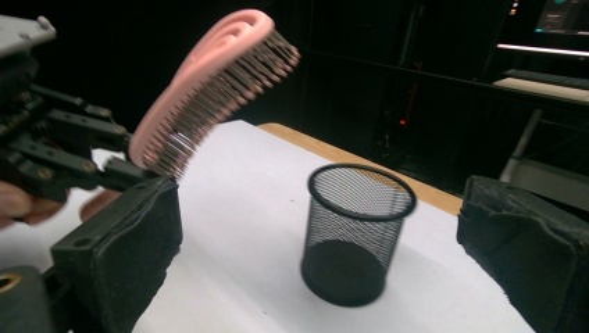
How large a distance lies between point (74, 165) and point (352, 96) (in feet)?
4.854

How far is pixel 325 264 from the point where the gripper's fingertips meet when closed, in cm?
16.4

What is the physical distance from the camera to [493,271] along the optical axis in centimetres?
7.6

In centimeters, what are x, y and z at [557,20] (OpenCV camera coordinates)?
(105.2, -58.6, 120.0)

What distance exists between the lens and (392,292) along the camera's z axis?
0.279 metres

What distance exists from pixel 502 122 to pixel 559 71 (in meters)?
0.284

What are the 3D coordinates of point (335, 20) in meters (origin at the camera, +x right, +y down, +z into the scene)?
(0.183, -0.648, 1.329)

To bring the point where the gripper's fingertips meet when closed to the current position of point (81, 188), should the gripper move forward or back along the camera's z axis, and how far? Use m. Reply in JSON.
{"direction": "forward", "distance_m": 0.083}

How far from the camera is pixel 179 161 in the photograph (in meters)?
0.191

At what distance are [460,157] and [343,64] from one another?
83.7cm

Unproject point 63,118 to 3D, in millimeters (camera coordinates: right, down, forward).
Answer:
(-162, -34, 210)

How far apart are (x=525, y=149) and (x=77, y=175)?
1.724 meters

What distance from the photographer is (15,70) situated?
0.624 feet

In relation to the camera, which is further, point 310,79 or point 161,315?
point 310,79

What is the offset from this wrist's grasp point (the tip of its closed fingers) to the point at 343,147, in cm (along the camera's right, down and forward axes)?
(27.0, -11.2, 157.7)

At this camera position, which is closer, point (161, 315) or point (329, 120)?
point (161, 315)

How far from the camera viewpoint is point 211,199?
15.41 inches

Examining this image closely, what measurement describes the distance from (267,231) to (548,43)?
59.55 inches

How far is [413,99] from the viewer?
1.955 meters

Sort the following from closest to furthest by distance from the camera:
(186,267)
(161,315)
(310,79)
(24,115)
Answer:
1. (24,115)
2. (161,315)
3. (186,267)
4. (310,79)

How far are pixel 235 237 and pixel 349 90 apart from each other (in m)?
1.344

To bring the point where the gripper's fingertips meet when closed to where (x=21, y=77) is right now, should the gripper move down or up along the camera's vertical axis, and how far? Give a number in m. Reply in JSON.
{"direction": "up", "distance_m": 0.065}

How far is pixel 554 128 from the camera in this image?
1.341 meters

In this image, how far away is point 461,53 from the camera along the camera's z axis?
1.522 meters

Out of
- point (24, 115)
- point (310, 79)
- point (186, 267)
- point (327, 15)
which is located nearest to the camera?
point (24, 115)

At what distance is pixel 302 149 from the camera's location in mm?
565

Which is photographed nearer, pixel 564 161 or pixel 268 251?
pixel 268 251
